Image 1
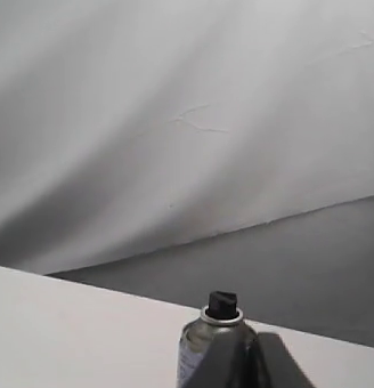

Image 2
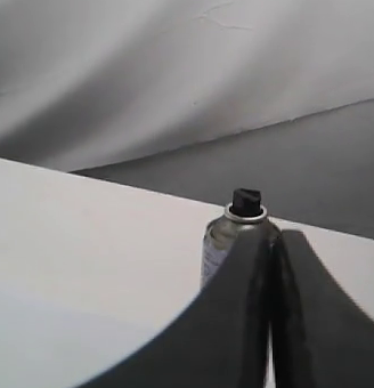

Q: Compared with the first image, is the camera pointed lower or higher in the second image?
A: Lower
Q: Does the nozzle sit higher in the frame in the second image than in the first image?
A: Yes
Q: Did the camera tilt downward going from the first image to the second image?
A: Yes
